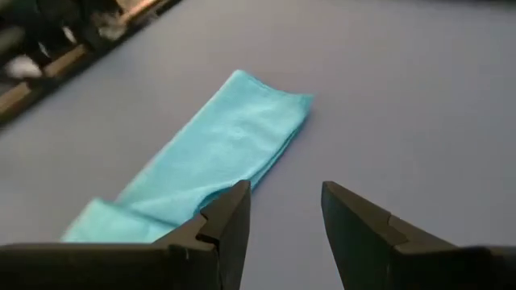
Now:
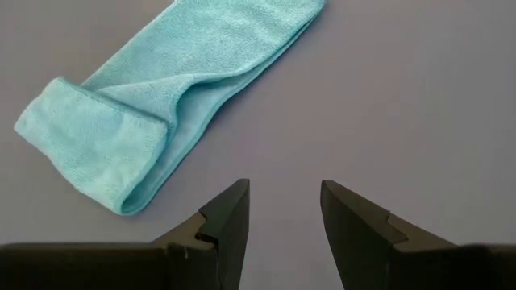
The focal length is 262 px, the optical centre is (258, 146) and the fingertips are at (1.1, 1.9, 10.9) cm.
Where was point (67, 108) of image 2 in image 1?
[103, 226]
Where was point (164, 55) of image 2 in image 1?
[182, 169]
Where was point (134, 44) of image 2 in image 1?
[156, 163]
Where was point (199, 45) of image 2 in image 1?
[210, 157]
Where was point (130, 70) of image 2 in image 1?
[154, 185]
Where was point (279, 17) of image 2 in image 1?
[271, 129]
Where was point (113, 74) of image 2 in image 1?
[140, 190]
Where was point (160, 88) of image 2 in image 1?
[180, 200]
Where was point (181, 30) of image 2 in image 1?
[194, 146]
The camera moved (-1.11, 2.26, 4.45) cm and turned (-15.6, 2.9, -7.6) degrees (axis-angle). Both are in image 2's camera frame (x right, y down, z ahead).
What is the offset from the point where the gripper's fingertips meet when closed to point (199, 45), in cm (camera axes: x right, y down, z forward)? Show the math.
Match in image 1: (210, 157)
Lens distortion: small
With the camera's turn undone = (210, 157) rotated by (15.6, -2.9, 7.6) degrees = (198, 77)
Parallax in y = 77 - 45 = 32 px
Pixels from centre = 77 - 146 = -69 px
Depth = (focal length × move down - pixels from centre × move ahead) / parallax = (262 × 2.26 - (-69) × 4.45) / 32 = (592.12 - (-307.05)) / 32 = 899.17 / 32 = 28.1 cm
Right of the camera = (x - centre x) × depth / focal length = (199 - 258) × 28.1 / 262 = -6.3 cm
Down from the camera = (y - centre y) × depth / focal length = (45 - 146) × 28.1 / 262 = -10.8 cm
From the fingertips = (right, down, depth) - fingertips = (-6.3, -10.8, 28.1) - (1.1, 1.9, 10.9) = (-7.4, -12.7, 17.2) cm
Between the fingers? no
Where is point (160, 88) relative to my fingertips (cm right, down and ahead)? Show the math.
Match in image 1: (180, 200)
Lens distortion: small
With the camera's turn undone = (180, 200) rotated by (15.6, -2.9, 7.6) degrees = (165, 117)
Parallax in y = 117 - 88 = 29 px
Pixels from centre = 117 - 146 = -29 px
Depth = (focal length × move down - pixels from centre × move ahead) / parallax = (262 × 2.26 - (-29) × 4.45) / 29 = (592.12 - (-129.05)) / 29 = 721.17 / 29 = 24.9 cm
Right of the camera = (x - centre x) × depth / focal length = (160 - 258) × 24.9 / 262 = -9.3 cm
Down from the camera = (y - centre y) × depth / focal length = (88 - 146) × 24.9 / 262 = -5.5 cm
From the fingertips = (right, down, depth) - fingertips = (-9.3, -5.5, 24.9) - (1.1, 1.9, 10.9) = (-10.4, -7.4, 14.0) cm
Between the fingers? no
